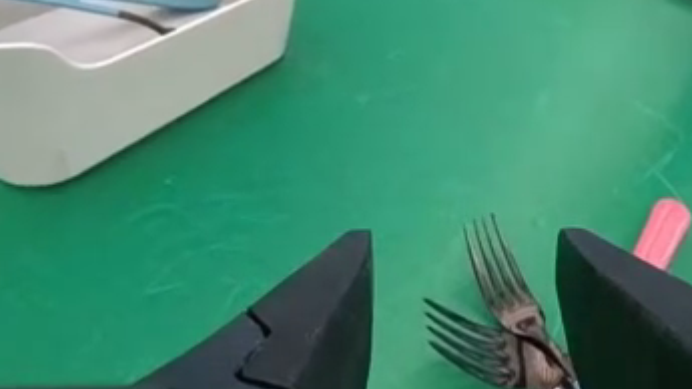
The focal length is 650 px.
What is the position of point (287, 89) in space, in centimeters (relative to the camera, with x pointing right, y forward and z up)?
(-3.3, 37.6, 6.1)

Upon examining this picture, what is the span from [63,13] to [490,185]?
0.885ft

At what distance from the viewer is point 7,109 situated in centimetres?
27.2

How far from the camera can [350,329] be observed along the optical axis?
8.3 centimetres

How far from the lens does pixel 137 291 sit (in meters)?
0.273

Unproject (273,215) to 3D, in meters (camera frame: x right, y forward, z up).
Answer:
(-0.033, 0.308, -0.009)

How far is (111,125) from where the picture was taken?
306mm

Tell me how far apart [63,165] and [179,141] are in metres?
0.057

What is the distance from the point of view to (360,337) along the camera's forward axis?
90 millimetres

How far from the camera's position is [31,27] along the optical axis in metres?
0.380

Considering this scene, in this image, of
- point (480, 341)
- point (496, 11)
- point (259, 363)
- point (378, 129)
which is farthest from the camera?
point (496, 11)

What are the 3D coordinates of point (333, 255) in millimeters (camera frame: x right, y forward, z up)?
(-1, 96, -9)

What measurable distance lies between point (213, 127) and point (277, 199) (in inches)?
2.41

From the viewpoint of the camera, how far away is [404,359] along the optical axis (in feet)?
0.857

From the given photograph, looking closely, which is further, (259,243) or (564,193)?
(564,193)

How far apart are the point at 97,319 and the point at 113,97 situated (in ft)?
0.320

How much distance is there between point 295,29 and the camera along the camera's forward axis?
0.421m

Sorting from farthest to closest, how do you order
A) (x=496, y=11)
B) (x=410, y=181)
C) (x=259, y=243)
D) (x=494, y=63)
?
(x=496, y=11) > (x=494, y=63) > (x=410, y=181) > (x=259, y=243)

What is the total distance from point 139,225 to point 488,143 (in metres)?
0.186

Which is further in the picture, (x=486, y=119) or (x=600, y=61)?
(x=600, y=61)

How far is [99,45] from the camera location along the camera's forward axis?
1.235 feet

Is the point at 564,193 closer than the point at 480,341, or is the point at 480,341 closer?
the point at 480,341

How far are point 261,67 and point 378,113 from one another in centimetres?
7.4
